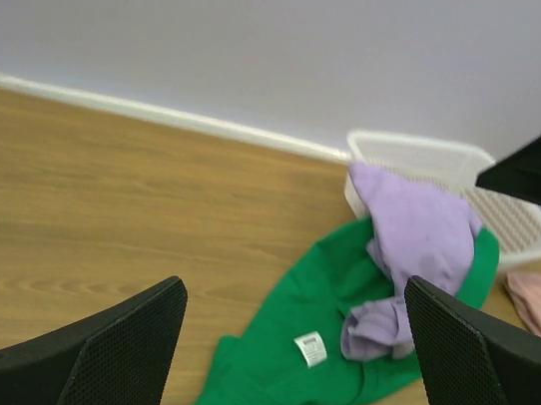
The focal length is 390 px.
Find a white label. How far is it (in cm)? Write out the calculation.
Position in the image: (309, 343)
Edges: (306, 335), (319, 363)
Size in the image = √((319 - 306)² + (363 - 335)²) = 31 px
True size ≈ 3.3 cm
Distance from the camera = focal length × true size / size in the image = 390 × 3.3 / 31 = 41.5 cm
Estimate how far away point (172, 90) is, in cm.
61.6
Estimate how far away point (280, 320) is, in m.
0.45
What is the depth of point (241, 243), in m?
0.51
